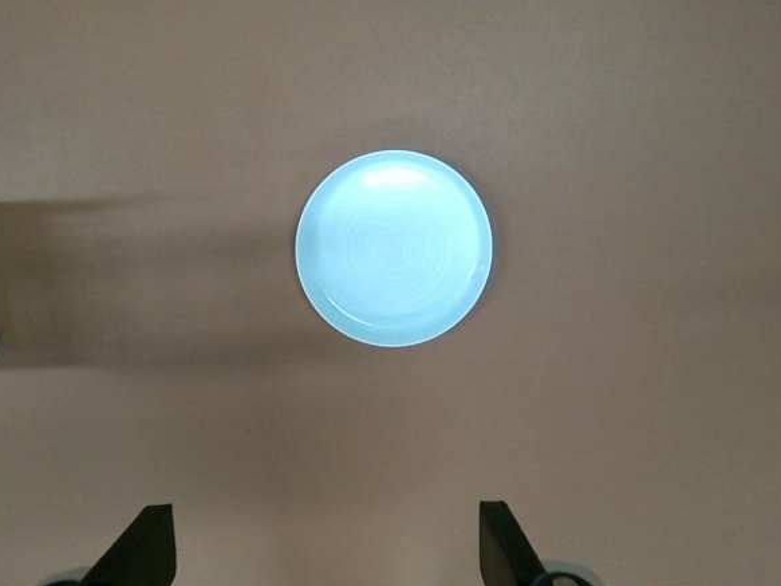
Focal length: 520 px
Shift needed to aim at the plate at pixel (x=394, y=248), excluding any forward motion? No need to be exact.
=> 0.05 m to the right, 0.09 m up.
find the forward offset of the plate from the fingertips along the tool axis
No need to be exact.
=> 0.35 m.
